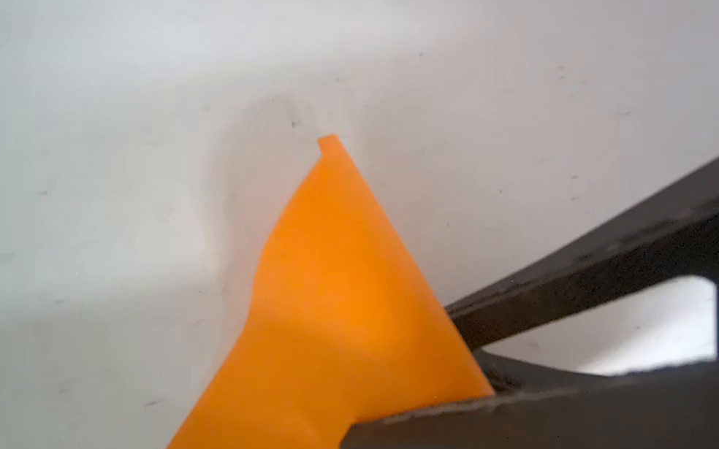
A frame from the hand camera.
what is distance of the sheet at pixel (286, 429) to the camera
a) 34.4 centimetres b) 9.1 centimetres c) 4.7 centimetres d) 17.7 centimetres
b
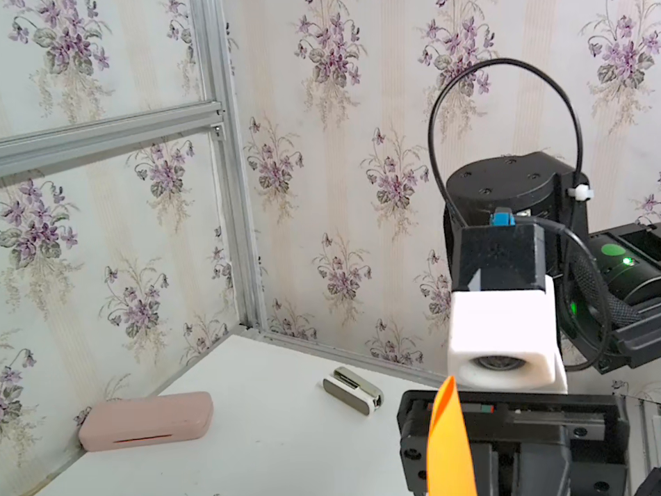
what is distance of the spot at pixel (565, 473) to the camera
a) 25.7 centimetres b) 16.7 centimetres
b
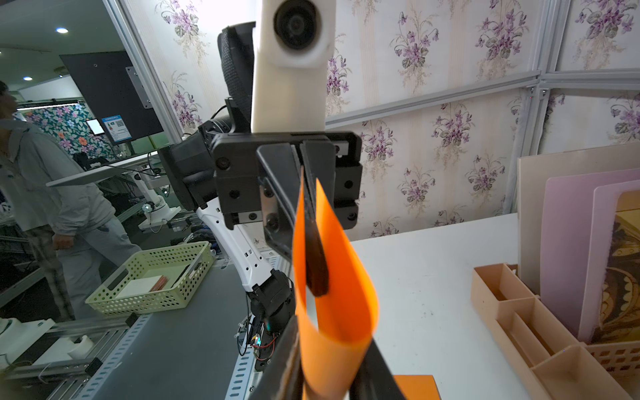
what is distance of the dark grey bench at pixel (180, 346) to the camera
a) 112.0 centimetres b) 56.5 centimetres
b
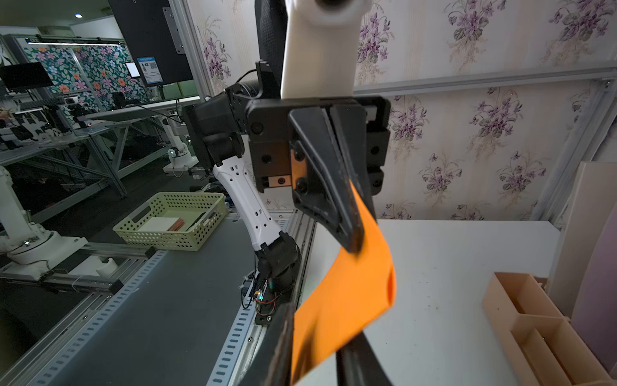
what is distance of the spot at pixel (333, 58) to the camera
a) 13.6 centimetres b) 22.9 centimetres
a
